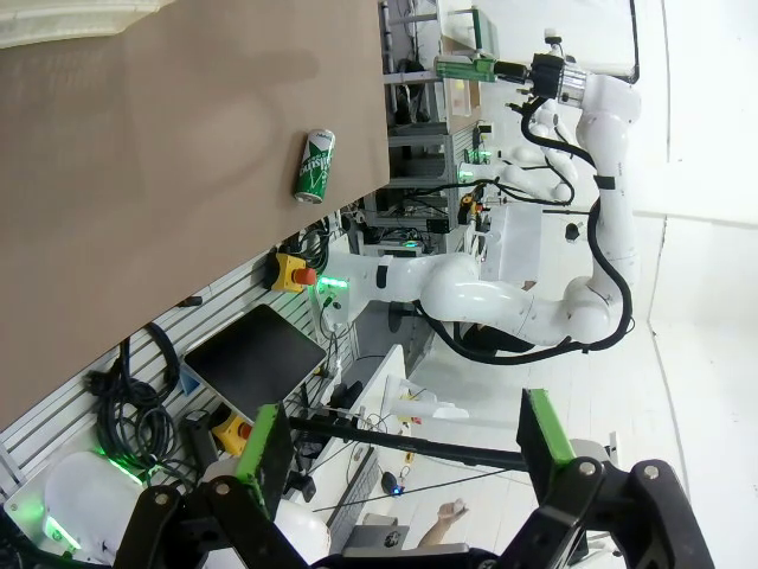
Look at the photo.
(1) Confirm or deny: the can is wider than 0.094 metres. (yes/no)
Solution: no
